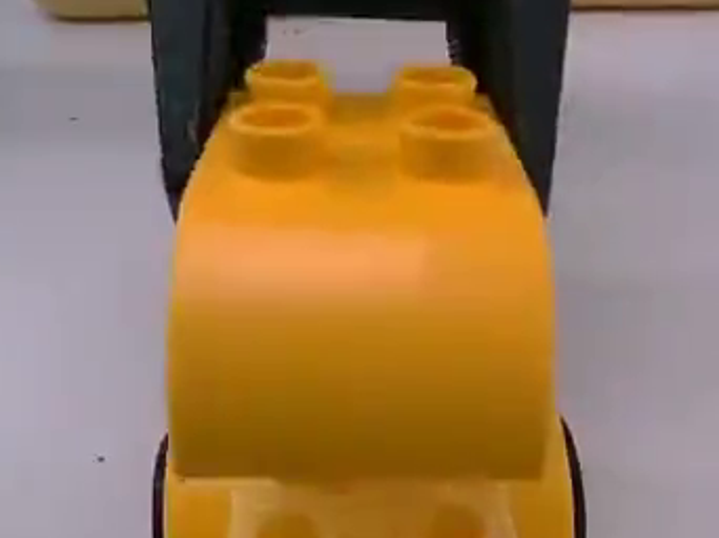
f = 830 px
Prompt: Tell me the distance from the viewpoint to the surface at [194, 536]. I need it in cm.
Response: About 10.8 centimeters.

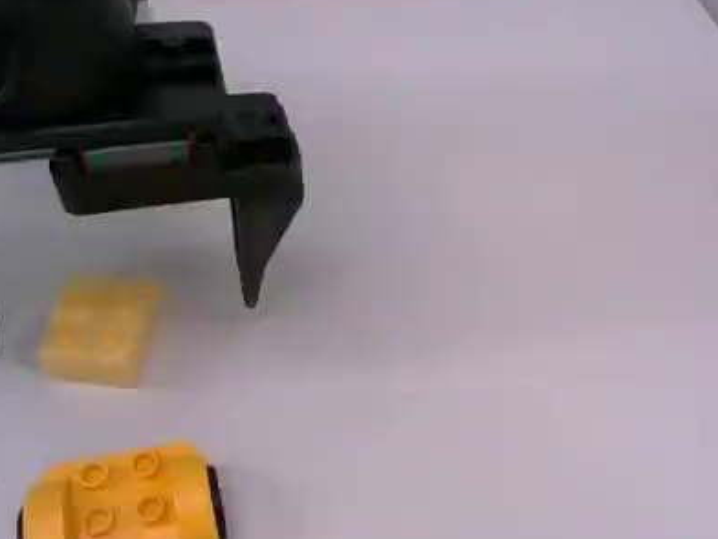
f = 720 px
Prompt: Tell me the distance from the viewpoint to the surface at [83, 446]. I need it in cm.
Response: About 26.9 centimeters.

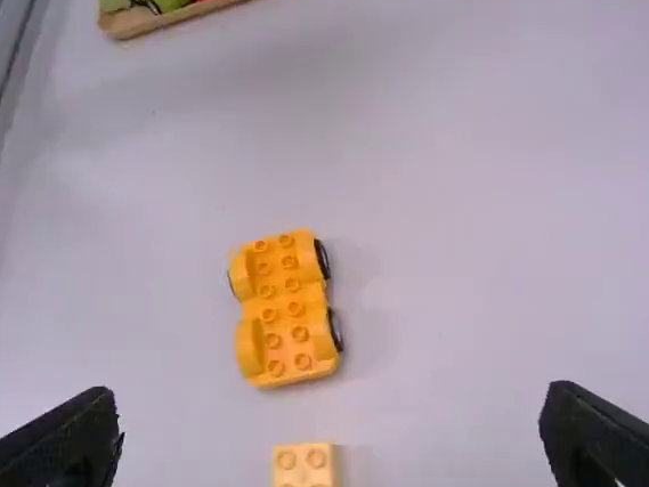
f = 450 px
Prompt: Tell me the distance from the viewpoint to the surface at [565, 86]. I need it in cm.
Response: About 32.7 centimeters.

